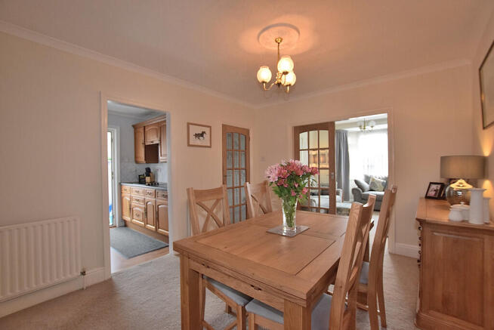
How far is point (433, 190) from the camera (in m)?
2.372
